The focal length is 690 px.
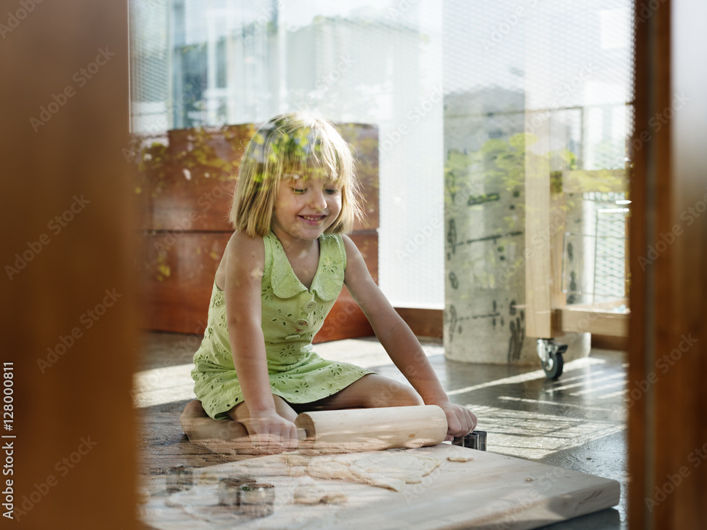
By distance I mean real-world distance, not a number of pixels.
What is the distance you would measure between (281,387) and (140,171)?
0.56 meters

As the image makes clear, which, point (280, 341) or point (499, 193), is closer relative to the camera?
point (280, 341)

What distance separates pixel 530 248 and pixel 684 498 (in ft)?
2.36

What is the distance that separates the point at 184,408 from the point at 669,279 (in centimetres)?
71

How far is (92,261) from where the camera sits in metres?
0.57

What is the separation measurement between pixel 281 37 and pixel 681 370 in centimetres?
77

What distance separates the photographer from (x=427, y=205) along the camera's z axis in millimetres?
1241

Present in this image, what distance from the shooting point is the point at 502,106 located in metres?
1.47

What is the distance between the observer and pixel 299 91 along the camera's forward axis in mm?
1192

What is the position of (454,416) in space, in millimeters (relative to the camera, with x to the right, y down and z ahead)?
(153, 229, 1051)

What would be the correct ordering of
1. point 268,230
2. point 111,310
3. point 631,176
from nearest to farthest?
point 111,310, point 631,176, point 268,230

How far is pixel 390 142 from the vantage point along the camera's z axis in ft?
4.02

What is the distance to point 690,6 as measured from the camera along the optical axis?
67 cm

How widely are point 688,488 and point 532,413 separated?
20.4 inches

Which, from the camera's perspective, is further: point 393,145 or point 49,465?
point 393,145

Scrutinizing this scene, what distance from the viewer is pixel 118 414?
57 centimetres

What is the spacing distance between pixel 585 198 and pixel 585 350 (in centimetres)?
25

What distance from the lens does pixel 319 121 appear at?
1123 mm

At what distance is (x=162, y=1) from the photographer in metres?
0.71

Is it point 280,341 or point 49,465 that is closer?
point 49,465

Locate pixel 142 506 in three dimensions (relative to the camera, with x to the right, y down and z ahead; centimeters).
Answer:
(-18, 21, 61)

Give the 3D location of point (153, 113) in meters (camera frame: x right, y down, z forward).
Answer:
(-0.19, -0.15, 0.67)

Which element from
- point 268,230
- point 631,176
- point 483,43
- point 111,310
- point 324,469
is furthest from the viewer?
point 483,43
